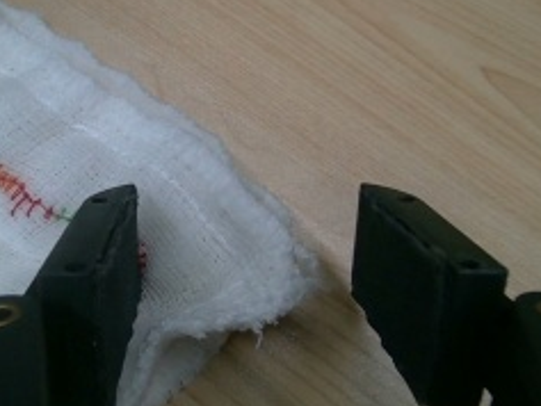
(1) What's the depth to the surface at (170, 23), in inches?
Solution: That's 5.5in.
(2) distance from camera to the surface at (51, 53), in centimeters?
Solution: Its depth is about 10.9cm.
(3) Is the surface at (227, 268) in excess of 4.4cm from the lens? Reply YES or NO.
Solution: YES.
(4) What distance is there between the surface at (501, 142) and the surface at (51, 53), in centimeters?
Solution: They're about 11.7cm apart.
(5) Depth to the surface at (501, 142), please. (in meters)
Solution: Around 0.139m.
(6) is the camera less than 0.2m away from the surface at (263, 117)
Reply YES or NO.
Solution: YES.
